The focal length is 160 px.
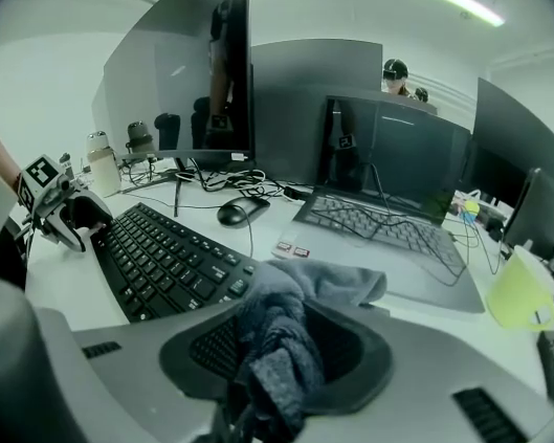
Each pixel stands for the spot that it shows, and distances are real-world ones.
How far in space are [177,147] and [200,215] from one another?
0.15 metres

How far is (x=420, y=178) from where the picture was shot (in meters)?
0.25

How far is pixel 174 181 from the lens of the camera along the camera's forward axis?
43.2 cm

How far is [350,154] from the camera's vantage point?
302 mm

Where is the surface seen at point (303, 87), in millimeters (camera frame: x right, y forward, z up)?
(56, 277, 290)

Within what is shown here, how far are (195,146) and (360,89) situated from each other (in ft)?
1.11

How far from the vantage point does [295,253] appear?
197 mm

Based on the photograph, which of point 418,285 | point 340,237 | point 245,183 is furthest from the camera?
point 245,183

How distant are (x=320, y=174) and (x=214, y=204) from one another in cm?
25.2

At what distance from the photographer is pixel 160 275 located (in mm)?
139

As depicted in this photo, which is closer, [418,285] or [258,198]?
[418,285]

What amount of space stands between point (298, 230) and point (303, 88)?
30.6 cm

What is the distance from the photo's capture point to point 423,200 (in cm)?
26.7

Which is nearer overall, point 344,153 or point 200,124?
point 200,124

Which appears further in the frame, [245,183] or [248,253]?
[245,183]

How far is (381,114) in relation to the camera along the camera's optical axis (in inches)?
9.25

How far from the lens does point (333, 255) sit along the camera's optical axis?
0.643 feet

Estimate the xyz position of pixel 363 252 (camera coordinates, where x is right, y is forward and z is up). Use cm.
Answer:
(11.9, 19.8, -4.3)

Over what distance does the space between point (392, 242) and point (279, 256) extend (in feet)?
0.59

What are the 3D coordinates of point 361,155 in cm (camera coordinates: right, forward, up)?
(17.7, 29.1, 13.8)

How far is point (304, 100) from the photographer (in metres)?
0.29

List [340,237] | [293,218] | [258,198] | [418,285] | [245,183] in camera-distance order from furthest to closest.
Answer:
1. [245,183]
2. [258,198]
3. [293,218]
4. [340,237]
5. [418,285]

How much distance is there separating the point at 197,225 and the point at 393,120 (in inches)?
16.24
